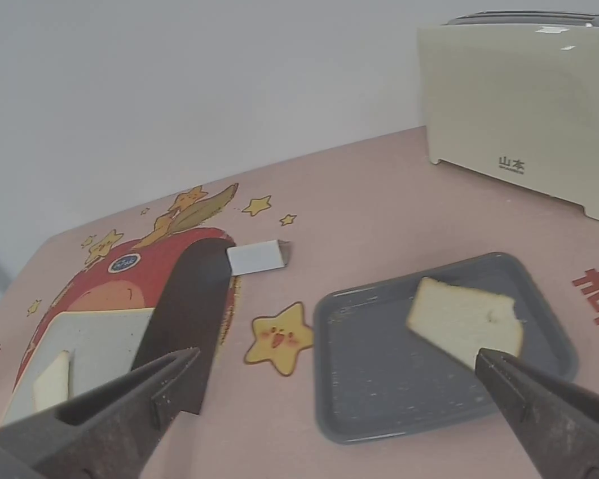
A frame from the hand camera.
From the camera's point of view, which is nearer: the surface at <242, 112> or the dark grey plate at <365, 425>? the dark grey plate at <365, 425>
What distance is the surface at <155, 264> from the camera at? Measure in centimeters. 36.8 cm
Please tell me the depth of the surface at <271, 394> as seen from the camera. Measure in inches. 7.7 in
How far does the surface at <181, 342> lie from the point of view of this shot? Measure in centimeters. 20.9 cm
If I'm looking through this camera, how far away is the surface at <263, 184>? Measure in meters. 0.424 m
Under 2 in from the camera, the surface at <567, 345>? no
